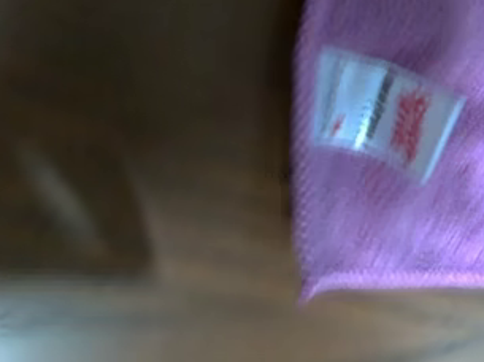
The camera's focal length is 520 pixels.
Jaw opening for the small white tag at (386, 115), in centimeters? 2.1 centimeters.
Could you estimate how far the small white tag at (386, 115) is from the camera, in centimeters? 12.0 centimeters.
